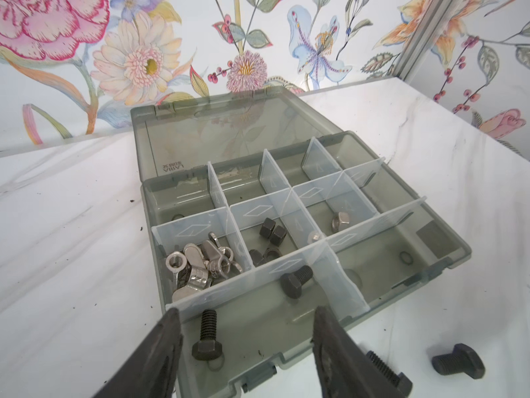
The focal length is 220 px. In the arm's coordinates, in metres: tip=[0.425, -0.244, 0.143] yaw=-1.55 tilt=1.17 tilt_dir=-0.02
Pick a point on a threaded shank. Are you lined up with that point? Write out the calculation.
Threaded shank: pixel (208, 321)
Where the gripper would land, going straight down: (231, 359)
Offset right in the image ~ -0.022 m
Offset up in the image ~ 0.025 m
Image right, in the arm's axes = (cos(yaw), sin(yaw)) = (cos(-1.55), sin(-1.55)) = (0.021, -1.000)
Image up, in the arm's axes = (-sin(yaw), cos(yaw)) = (1.000, 0.021)
Move = offset right * image right + offset up * image up = -0.022 * (0.021, -1.000) + 0.025 * (1.000, 0.021) = (0.025, 0.023) m
Goal = tip + move = (0.425, -0.244) + (0.025, 0.023) = (0.450, -0.221) m
Length of the move = sqrt(0.025**2 + 0.023**2) = 0.034 m
Lined up (within 0.02 m)? 0.034 >= 0.02, so no
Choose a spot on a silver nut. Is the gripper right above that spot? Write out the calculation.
Silver nut: pixel (342, 217)
Where the gripper would land, going straight down: (231, 359)
Offset right in the image ~ 0.127 m
Offset up in the image ~ 0.127 m
Image right, in the arm's axes = (cos(yaw), sin(yaw)) = (cos(-1.55), sin(-1.55)) = (0.021, -1.000)
Image up, in the arm's axes = (-sin(yaw), cos(yaw)) = (1.000, 0.021)
Move = offset right * image right + offset up * image up = 0.127 * (0.021, -1.000) + 0.127 * (1.000, 0.021) = (0.130, -0.124) m
Goal = tip + move = (0.425, -0.244) + (0.130, -0.124) = (0.555, -0.368) m
Length of the move = sqrt(0.130**2 + (-0.124)**2) = 0.180 m
Lined up (within 0.02 m)? 0.180 >= 0.02, so no
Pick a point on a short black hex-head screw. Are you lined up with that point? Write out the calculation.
Short black hex-head screw: pixel (464, 361)
Where the gripper would land, going straight down: (231, 359)
Offset right in the image ~ 0.205 m
Offset up in the image ~ -0.003 m
Image right, in the arm's axes = (cos(yaw), sin(yaw)) = (cos(-1.55), sin(-1.55)) = (0.021, -1.000)
Image up, in the arm's axes = (-sin(yaw), cos(yaw)) = (1.000, 0.021)
Move = offset right * image right + offset up * image up = 0.205 * (0.021, -1.000) + (-0.003) * (1.000, 0.021) = (0.001, -0.205) m
Goal = tip + move = (0.425, -0.244) + (0.001, -0.205) = (0.426, -0.449) m
Length of the move = sqrt(0.001**2 + (-0.205)**2) = 0.205 m
Lined up (within 0.02 m)? 0.205 >= 0.02, so no
